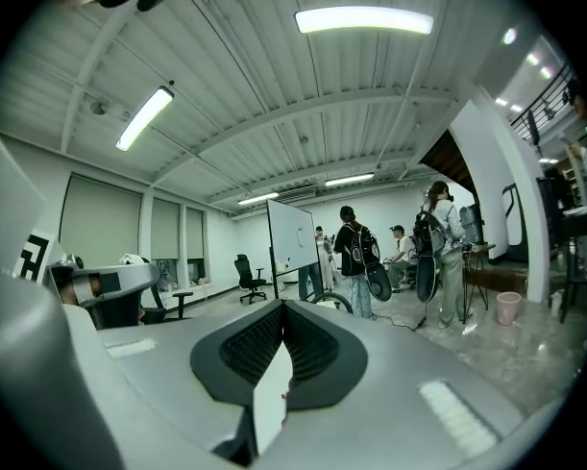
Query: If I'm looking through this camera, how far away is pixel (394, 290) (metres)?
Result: 2.338
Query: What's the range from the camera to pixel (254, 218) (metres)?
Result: 4.677
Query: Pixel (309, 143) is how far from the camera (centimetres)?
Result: 231.0
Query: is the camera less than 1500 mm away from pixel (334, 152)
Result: no
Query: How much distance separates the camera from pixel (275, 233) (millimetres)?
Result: 1565
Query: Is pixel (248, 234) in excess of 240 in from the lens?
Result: no
